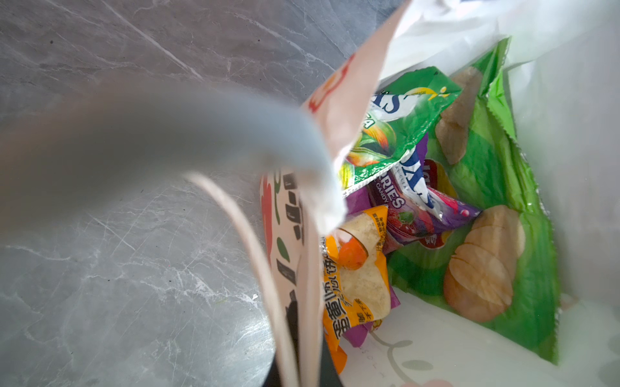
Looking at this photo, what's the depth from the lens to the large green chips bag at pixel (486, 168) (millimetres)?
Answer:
151 millimetres.
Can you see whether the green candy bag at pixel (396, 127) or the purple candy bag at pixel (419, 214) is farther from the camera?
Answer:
The purple candy bag.
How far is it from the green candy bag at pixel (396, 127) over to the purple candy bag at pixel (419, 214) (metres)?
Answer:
0.074 metres.
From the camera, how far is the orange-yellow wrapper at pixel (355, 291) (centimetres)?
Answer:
16.3 centimetres.
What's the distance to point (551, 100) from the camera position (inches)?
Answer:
4.9 inches.
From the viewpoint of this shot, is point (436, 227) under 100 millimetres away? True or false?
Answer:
False.
